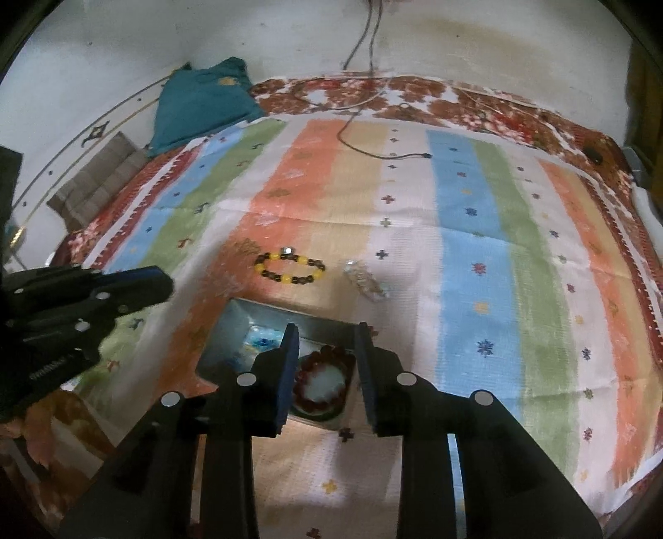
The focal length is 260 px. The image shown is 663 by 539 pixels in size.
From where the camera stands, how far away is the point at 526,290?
0.280 m

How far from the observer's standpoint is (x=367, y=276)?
32.1 cm

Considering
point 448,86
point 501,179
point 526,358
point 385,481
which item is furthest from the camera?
point 448,86

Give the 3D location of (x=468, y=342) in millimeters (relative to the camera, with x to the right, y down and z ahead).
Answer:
(157, 81, 252)

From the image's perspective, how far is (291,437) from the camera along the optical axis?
0.210m

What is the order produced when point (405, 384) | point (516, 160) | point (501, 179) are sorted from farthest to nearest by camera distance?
point (516, 160) → point (501, 179) → point (405, 384)

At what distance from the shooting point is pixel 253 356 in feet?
0.856

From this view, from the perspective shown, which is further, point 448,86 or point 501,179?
point 448,86

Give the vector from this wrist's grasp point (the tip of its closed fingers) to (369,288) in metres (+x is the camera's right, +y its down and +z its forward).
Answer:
(0.046, -0.016, 0.182)

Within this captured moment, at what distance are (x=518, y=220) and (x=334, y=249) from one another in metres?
0.332

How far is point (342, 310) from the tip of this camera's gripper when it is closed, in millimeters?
169

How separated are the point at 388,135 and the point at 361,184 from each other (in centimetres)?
22.0

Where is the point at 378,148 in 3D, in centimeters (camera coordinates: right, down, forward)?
(10.5, -26.7, 50.4)

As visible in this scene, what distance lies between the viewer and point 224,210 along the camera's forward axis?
421 millimetres

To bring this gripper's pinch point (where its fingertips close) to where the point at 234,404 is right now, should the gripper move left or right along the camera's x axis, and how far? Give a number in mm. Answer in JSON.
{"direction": "left", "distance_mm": 31}

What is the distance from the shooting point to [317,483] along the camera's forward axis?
17.5cm

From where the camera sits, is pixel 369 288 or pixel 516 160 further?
pixel 516 160

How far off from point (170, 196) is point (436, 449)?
629 millimetres

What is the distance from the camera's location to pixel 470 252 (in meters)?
0.323

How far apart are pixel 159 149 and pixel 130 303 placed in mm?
823

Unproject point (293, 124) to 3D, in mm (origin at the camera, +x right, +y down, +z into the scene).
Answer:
(-102, -409, 620)

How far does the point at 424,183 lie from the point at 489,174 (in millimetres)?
175

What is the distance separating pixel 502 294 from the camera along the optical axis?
0.283 metres

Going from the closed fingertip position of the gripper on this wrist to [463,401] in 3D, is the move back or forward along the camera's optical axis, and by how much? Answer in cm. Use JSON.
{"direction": "back", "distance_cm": 6.0}

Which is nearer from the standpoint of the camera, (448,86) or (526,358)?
(526,358)

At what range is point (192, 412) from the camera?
0.211 feet

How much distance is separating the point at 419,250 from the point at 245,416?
0.315m
